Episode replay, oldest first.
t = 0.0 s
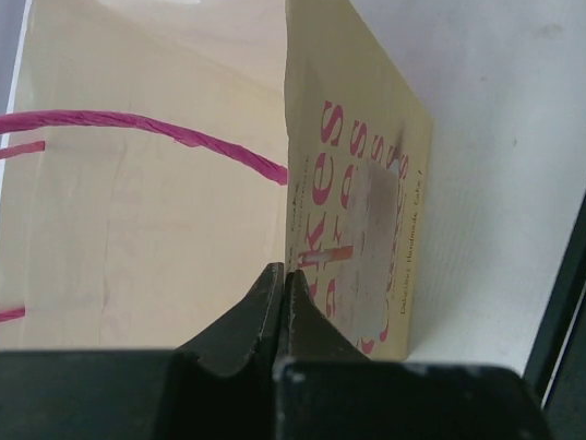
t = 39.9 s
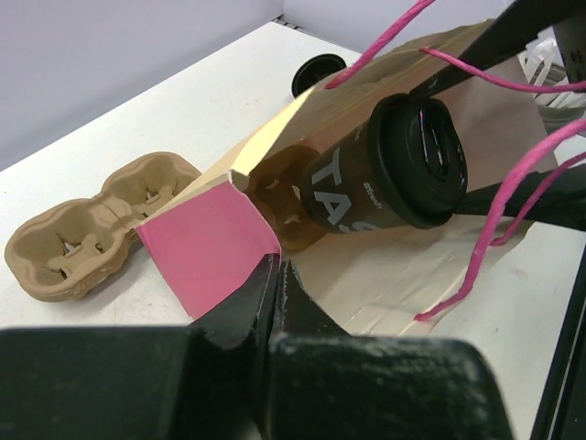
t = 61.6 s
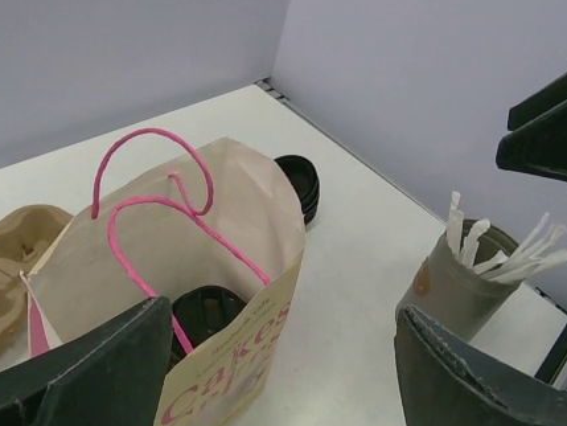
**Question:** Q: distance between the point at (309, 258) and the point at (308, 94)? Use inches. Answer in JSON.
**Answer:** {"estimate_in": 16.9}

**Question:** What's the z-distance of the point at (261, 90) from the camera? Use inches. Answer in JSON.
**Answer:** {"estimate_in": 40.4}

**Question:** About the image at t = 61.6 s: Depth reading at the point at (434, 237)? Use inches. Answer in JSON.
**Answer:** {"estimate_in": 33.0}

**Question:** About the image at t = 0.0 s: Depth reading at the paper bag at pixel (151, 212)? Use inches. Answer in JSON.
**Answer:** {"estimate_in": 9.6}

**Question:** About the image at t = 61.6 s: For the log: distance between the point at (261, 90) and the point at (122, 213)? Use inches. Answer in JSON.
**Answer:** {"estimate_in": 27.3}

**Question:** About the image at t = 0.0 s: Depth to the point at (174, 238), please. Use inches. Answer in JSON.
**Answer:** {"estimate_in": 10.3}

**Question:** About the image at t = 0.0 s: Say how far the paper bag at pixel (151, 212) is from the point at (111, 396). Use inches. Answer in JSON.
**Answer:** {"estimate_in": 8.8}

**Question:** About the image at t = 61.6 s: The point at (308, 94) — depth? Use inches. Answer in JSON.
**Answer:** {"estimate_in": 41.2}

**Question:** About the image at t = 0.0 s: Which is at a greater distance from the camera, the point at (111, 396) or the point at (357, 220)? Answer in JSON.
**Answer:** {"estimate": "point at (357, 220)"}

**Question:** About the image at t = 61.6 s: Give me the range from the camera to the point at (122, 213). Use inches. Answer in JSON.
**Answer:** {"estimate_in": 14.9}

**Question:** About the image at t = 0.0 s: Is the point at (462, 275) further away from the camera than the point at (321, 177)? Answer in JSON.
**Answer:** {"estimate": true}

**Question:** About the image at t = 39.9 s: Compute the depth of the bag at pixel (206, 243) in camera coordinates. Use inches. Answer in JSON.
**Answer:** {"estimate_in": 6.9}

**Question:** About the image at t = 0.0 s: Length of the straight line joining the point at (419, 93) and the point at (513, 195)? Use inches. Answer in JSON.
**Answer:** {"estimate_in": 4.6}

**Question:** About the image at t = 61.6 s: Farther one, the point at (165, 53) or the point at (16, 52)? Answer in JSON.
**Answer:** {"estimate": "point at (165, 53)"}

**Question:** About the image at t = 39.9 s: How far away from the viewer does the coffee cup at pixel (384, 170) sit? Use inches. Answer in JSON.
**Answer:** {"estimate_in": 8.3}

